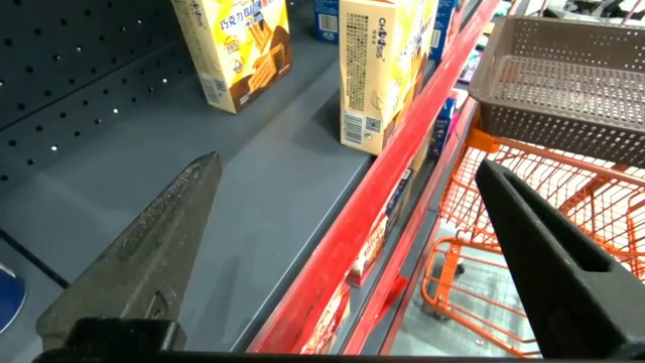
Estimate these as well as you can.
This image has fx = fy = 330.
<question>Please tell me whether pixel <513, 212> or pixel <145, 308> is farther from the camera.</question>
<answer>Pixel <513, 212></answer>
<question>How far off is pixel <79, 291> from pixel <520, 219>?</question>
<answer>11.5 centimeters</answer>
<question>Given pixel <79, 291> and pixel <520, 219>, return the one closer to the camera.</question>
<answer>Pixel <79, 291></answer>
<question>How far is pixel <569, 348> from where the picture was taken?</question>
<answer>7.8 centimeters</answer>
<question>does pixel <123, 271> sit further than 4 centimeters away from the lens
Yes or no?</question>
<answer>Yes</answer>
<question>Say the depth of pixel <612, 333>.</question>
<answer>6.7 centimeters</answer>
